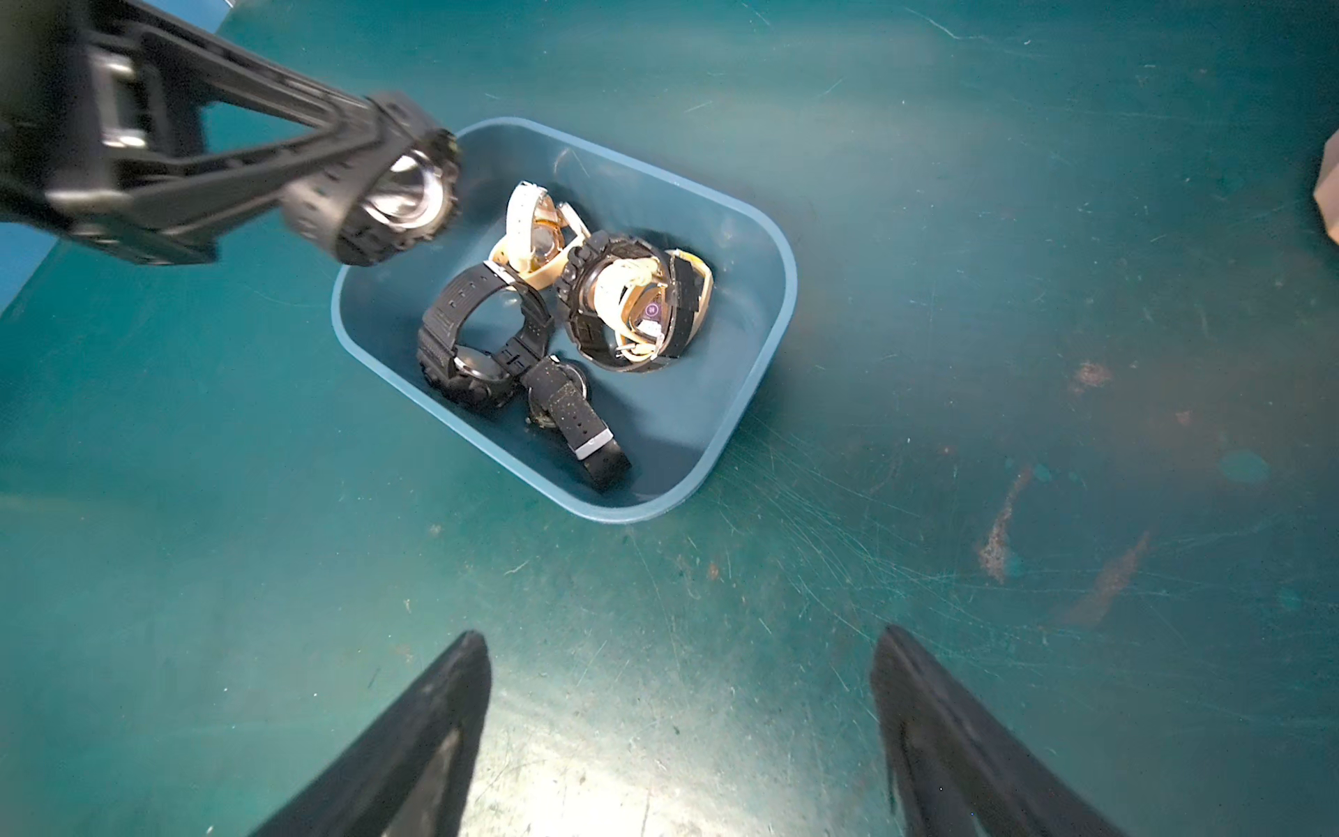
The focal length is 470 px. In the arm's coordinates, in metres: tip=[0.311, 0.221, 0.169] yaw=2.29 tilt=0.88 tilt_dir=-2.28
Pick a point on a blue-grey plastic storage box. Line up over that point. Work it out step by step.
Blue-grey plastic storage box: at (671, 411)
Where the gripper would land: (728, 642)
Error right in the picture ≈ -0.028 m
Error up in the picture ≈ 0.117 m
Picture right, in the arm's axes = (cos(yaw), sin(yaw)) = (cos(2.29), sin(2.29)) = (-0.659, 0.752)
Picture up, in the arm's axes = (-sin(yaw), cos(yaw)) = (-0.752, -0.659)
Move = error right × picture right + error up × picture up = -0.028 × (-0.659, 0.752) + 0.117 × (-0.752, -0.659) = (-0.070, -0.098) m
New position = tip + move = (0.311, 0.221) + (-0.070, -0.098) = (0.241, 0.123) m
Distance to move = √((-0.070)² + (-0.098)²) = 0.120 m
Lined up to begin with (within 0.02 m)? 0.120 ≥ 0.02, so no
